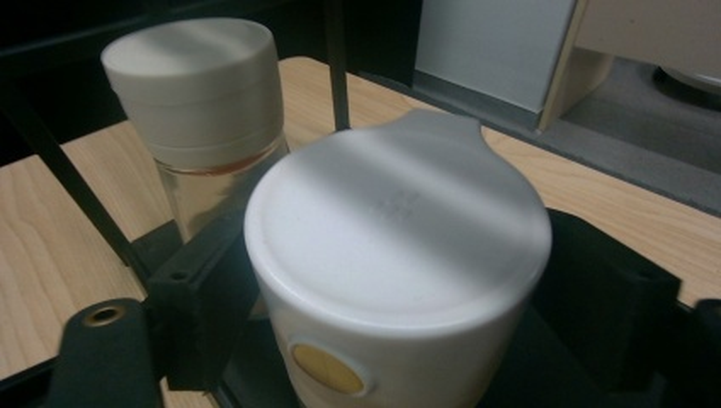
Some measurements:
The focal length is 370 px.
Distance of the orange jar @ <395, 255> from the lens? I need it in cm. 6.3 centimetres
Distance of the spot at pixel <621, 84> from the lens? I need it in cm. 180.0 centimetres
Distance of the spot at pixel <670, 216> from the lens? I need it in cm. 25.5 centimetres
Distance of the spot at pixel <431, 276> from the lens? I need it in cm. 6.0 centimetres
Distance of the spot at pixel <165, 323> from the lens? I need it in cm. 6.7 centimetres
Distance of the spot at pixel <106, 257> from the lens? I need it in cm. 25.7 centimetres
